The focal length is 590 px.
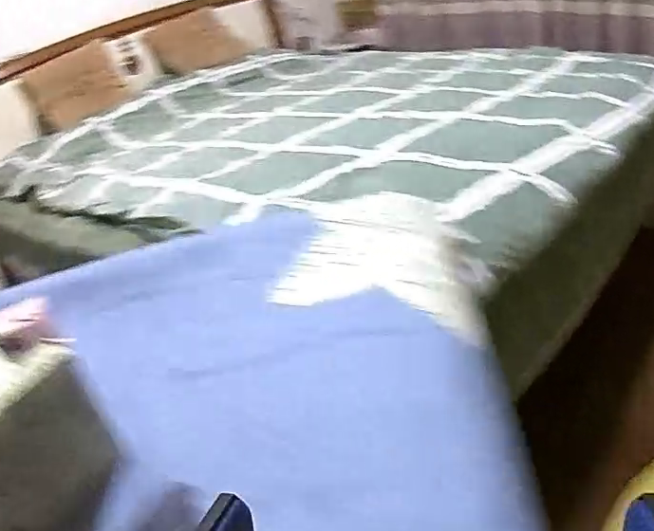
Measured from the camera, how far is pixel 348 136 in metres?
1.378

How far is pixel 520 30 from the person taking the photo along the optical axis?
2.751m

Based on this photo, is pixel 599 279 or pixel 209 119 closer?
pixel 599 279

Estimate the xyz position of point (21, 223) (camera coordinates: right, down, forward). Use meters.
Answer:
(-0.976, -0.164, 1.672)

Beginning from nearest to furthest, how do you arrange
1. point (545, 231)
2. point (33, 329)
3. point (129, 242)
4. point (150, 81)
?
1. point (33, 329)
2. point (545, 231)
3. point (129, 242)
4. point (150, 81)

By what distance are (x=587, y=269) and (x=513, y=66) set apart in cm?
98.5

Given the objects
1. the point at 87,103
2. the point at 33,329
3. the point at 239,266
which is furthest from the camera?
the point at 87,103

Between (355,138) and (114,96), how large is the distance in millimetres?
1414

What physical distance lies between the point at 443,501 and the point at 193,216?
3.117ft

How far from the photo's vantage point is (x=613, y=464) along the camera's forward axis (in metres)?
1.124

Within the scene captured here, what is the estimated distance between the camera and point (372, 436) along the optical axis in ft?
0.857

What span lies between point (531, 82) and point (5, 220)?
172.7 cm

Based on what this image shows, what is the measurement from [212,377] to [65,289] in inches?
7.97

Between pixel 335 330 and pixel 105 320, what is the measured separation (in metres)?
0.185

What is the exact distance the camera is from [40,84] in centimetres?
212.0

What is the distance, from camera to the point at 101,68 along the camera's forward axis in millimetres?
2279

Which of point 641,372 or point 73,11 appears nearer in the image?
point 641,372

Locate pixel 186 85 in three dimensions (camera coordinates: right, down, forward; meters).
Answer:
(-0.603, -0.757, 2.322)

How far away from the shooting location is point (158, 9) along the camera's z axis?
256.5 centimetres

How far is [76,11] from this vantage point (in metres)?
2.299

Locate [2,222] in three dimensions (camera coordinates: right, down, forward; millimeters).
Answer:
(-1119, -184, 1776)

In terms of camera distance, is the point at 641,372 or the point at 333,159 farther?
the point at 641,372

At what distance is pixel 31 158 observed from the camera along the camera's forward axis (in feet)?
6.436
